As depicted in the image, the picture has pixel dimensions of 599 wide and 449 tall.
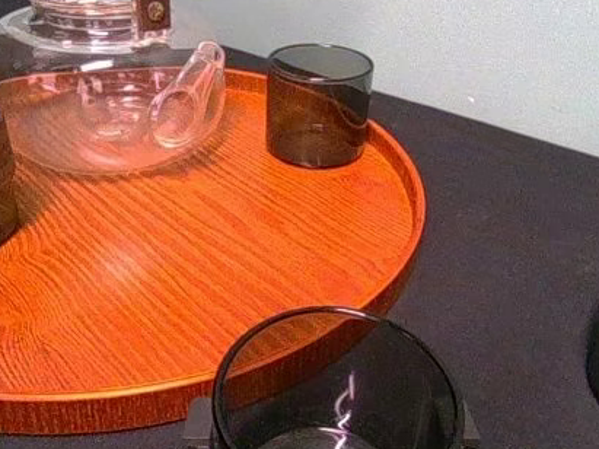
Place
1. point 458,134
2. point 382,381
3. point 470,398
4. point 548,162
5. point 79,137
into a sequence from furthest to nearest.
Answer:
point 458,134
point 548,162
point 79,137
point 470,398
point 382,381

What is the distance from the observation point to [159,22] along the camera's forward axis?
0.31 meters

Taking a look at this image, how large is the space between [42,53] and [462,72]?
310 mm

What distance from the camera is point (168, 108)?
1.051ft

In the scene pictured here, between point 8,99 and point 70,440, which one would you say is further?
point 8,99

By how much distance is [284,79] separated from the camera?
34.7cm

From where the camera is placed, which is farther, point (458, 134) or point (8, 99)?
point (458, 134)

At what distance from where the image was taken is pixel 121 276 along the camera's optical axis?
269 mm

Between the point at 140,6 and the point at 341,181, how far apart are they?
14.9 centimetres

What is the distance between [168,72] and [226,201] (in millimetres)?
78

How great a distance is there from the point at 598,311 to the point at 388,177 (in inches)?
5.74

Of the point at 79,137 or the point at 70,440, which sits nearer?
the point at 70,440

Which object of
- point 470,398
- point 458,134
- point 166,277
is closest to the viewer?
point 470,398

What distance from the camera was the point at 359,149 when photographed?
14.80 inches

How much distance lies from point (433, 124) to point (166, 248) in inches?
9.85

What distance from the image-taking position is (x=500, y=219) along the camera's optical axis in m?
0.34

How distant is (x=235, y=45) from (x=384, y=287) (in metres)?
0.41

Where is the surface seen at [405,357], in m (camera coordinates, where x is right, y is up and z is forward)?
(0.034, -0.042, 0.180)

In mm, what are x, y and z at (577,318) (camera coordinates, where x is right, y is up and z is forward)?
(131, -44, 266)

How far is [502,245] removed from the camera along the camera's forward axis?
1.027 ft

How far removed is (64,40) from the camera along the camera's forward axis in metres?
0.31

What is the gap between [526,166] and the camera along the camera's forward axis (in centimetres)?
39.5

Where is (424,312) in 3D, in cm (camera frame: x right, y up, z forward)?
(5.8, -4.1, 26.4)
